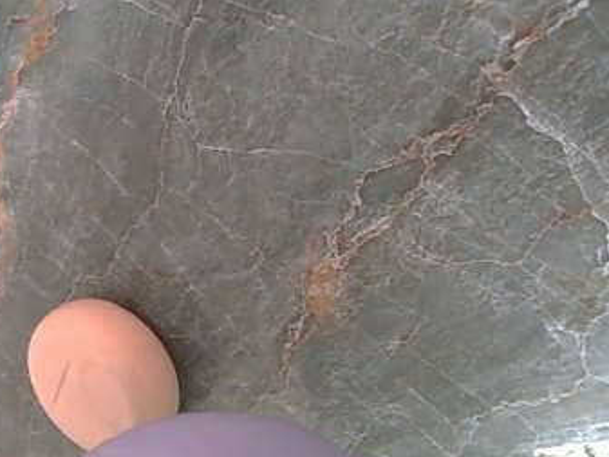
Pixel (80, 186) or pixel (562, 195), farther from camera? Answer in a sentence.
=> Pixel (80, 186) is deeper.
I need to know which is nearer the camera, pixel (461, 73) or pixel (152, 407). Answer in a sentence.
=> It's pixel (461, 73).
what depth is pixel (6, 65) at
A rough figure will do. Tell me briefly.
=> 0.19 m.
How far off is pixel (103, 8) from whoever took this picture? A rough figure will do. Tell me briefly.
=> 0.17 m, roughly.
